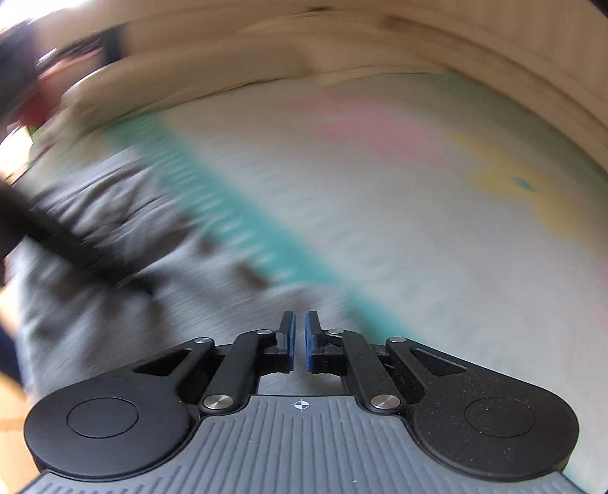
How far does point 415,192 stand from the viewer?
0.311 meters

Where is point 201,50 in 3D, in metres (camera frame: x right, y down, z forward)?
(-0.210, -0.442, 0.451)

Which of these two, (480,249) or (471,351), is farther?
(480,249)

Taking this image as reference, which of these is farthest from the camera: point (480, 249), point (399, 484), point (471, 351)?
point (480, 249)

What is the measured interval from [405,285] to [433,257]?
0.049 meters

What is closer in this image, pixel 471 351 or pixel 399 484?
pixel 399 484

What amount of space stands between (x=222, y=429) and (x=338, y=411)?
0.025 meters

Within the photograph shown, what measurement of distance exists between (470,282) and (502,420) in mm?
219

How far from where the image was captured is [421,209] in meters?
0.291

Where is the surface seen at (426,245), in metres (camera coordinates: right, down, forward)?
(0.126, -0.012, 0.259)

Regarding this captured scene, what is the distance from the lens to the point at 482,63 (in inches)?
29.98

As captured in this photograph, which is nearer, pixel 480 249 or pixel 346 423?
pixel 346 423

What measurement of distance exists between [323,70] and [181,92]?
1.219 ft

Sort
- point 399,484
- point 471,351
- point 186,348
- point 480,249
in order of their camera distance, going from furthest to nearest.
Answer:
point 480,249, point 471,351, point 186,348, point 399,484

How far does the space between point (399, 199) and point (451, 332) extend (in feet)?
0.544

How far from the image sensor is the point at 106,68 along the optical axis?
1.205 ft

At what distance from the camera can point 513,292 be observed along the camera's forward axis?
215 mm

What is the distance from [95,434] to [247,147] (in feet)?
1.207

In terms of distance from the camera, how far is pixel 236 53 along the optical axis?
49.3 cm

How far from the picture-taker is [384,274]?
0.234m

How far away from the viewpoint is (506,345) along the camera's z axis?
18.1 centimetres

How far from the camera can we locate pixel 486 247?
25.4cm

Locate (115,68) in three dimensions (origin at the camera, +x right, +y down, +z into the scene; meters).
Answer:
(-0.367, -0.376, 0.373)
